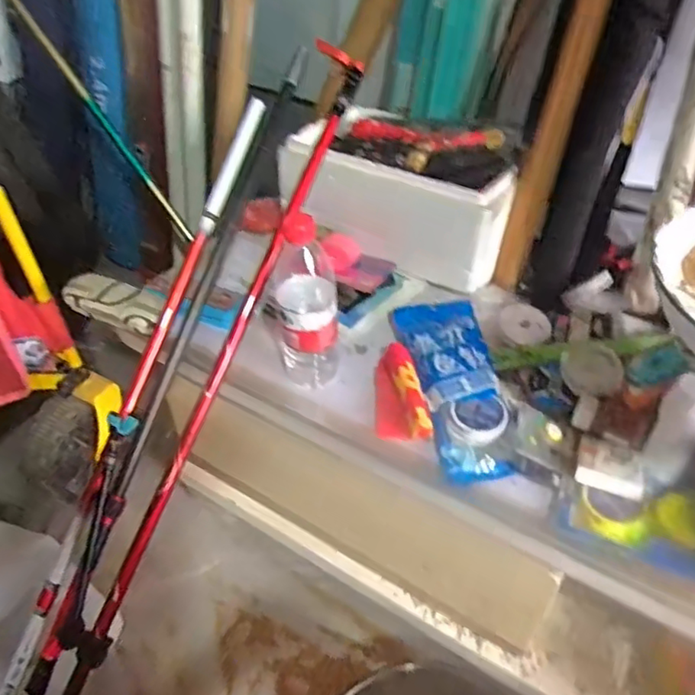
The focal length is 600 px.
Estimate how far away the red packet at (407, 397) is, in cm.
66.9
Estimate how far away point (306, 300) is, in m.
0.617
